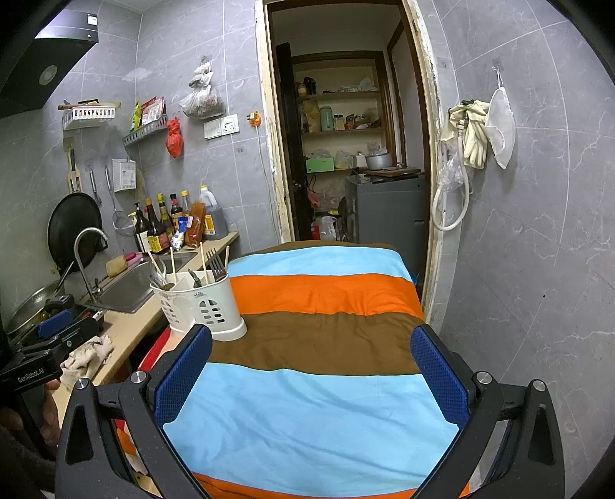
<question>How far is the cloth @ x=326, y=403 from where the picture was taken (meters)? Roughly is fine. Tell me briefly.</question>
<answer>0.27 m or so.</answer>
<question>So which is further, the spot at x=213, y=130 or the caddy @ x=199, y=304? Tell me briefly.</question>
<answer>The spot at x=213, y=130, by depth.</answer>
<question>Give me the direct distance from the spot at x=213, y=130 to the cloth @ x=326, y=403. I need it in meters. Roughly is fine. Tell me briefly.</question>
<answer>1.08 m</answer>
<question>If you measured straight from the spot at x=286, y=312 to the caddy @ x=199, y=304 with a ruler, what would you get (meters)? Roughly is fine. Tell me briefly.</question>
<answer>Somewhere around 0.18 m.</answer>
